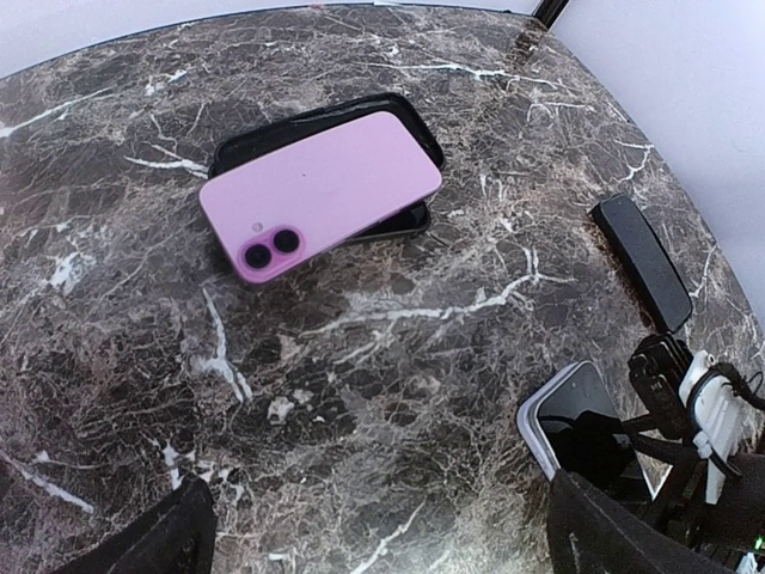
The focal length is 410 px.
the black slab L/R - right
the pink phone L/R - left
depth at the pink phone - 23 cm
fingertip plane to the black slab - 26 cm
